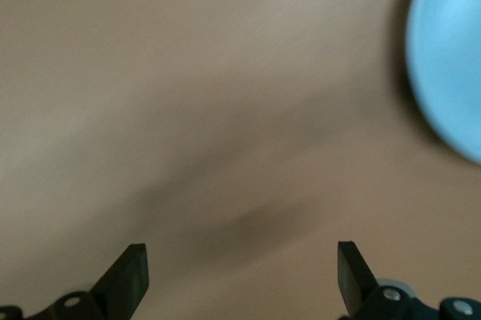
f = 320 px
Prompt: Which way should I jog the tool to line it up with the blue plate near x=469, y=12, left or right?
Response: right

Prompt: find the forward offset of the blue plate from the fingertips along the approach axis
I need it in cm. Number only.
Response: 8

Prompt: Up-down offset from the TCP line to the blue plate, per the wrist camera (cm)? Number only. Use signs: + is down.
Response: -13

